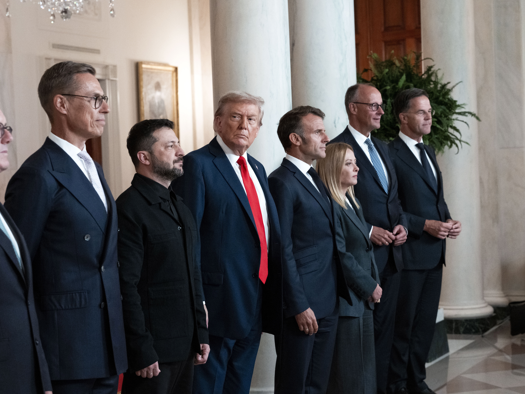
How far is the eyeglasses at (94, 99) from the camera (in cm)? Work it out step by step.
Opposite edges: (60, 94), (108, 97)
Real span: about 16.0 cm
Span in pixels = sqrt((108 - 60)^2 + (97 - 94)^2) = 48 px
Focal length: about 1210 px
Distance from the camera = focal length * real span / span in pixels = 1210 * 16.0 / 48 = 403.3 cm
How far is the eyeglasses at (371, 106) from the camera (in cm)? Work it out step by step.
Opposite edges: (350, 102), (386, 104)
Real span: about 20.3 cm
Span in pixels = sqrt((386 - 350)^2 + (104 - 102)^2) = 36 px
Distance from the camera = focal length * real span / span in pixels = 1210 * 20.3 / 36 = 682.3 cm
